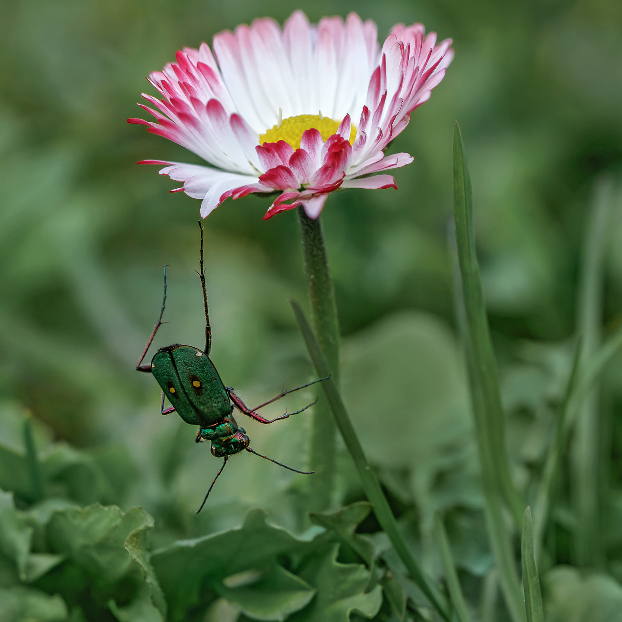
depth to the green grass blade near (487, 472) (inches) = 4.3
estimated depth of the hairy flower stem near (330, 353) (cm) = 10.4
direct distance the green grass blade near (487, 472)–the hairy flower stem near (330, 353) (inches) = 0.9
